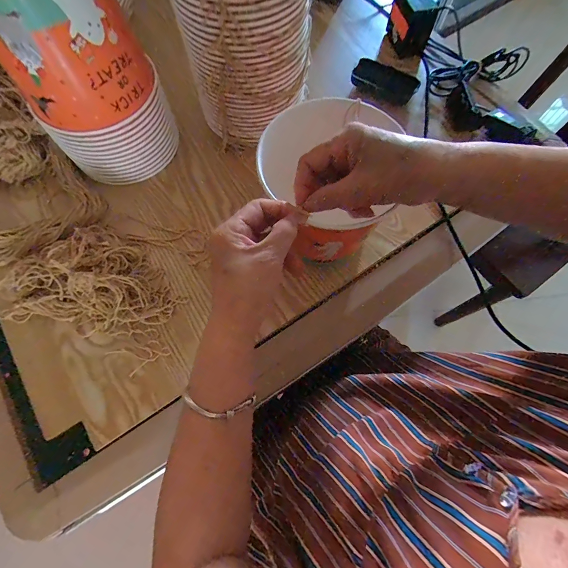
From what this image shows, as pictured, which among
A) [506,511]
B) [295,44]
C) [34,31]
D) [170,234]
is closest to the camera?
[506,511]

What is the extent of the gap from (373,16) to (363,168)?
0.54 metres

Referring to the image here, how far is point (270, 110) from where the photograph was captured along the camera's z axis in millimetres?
430

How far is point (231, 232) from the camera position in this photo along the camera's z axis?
0.869 ft

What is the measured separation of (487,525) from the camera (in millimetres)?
176

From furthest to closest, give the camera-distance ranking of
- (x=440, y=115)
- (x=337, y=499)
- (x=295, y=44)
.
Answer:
(x=440, y=115) > (x=295, y=44) > (x=337, y=499)

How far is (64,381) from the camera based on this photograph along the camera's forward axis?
376 mm

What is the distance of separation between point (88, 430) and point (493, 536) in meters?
0.39

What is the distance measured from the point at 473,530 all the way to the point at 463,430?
0.319 feet

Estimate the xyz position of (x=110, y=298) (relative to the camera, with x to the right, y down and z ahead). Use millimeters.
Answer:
(-213, 18, 381)

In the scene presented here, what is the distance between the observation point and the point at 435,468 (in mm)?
240

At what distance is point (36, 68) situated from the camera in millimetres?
312

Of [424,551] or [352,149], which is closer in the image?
[424,551]

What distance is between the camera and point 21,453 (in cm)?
34.7

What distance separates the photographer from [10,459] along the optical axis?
13.48 inches

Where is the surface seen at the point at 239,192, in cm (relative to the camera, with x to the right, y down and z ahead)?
(-6.7, -13.8, 46.6)

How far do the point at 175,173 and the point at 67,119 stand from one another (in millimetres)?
144

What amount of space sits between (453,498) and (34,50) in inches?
20.40

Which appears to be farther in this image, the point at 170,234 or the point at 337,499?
the point at 170,234

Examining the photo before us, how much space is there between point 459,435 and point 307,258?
25.0 centimetres

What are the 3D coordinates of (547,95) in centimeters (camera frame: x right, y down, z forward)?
(72.3, -51.6, 85.1)

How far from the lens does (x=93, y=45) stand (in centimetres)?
31.5
